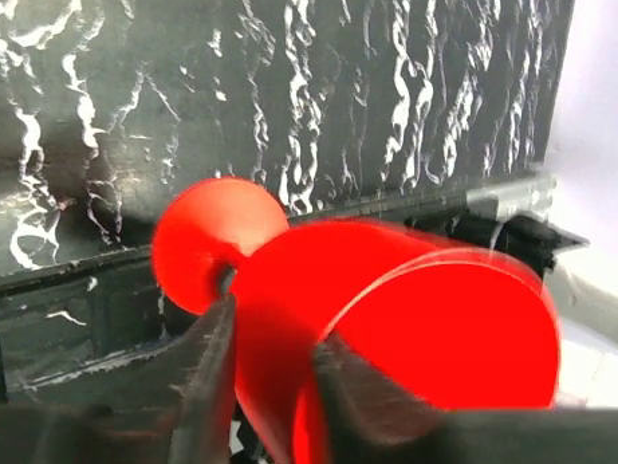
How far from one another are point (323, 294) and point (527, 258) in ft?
1.53

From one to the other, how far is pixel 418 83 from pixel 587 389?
313 millimetres

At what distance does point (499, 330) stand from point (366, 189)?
1.138 ft

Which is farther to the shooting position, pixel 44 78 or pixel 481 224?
pixel 481 224

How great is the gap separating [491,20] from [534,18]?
0.11 metres

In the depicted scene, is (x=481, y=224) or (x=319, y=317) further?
(x=481, y=224)

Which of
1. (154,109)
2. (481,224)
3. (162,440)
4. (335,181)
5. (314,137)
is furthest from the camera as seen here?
(481,224)

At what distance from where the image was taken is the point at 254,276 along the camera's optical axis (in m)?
0.15

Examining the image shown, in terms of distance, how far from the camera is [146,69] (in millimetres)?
318

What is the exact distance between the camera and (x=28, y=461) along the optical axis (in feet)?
0.12

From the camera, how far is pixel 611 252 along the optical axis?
799 millimetres

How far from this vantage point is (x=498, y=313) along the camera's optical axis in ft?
0.55

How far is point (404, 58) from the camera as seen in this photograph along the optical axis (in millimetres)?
499

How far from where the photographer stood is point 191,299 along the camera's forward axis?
0.26 metres

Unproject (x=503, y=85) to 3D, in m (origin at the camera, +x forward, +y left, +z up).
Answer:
(0.652, -0.234, 0.177)

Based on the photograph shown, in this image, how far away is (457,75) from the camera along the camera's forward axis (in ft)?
1.88

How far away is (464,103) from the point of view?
0.60m

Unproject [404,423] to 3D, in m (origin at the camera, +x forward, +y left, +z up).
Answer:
(0.069, -0.013, -0.025)

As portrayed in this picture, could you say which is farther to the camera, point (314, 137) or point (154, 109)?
point (314, 137)

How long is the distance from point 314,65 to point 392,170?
0.15 m

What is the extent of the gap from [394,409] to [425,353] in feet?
0.37

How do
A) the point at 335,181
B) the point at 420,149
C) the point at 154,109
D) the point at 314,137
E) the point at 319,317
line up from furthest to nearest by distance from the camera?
the point at 420,149, the point at 335,181, the point at 314,137, the point at 154,109, the point at 319,317

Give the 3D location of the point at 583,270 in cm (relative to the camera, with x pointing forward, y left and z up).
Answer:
(50.1, -25.5, -3.6)
